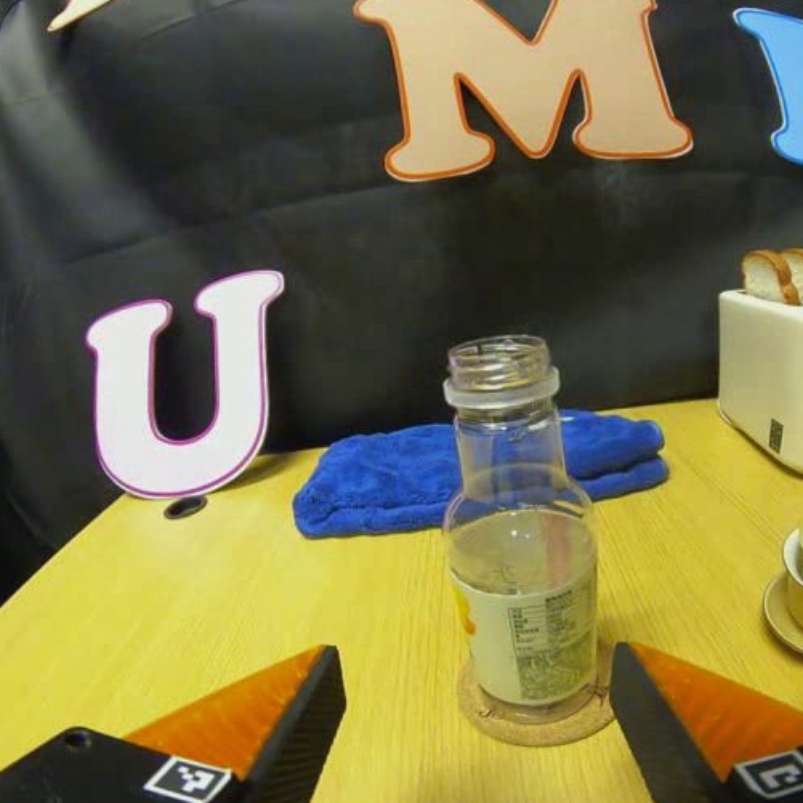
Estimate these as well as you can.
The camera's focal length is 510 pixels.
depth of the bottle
approximately 170 mm
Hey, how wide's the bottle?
approximately 51 mm
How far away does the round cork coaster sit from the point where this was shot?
approximately 201 mm
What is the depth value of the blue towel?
approximately 431 mm
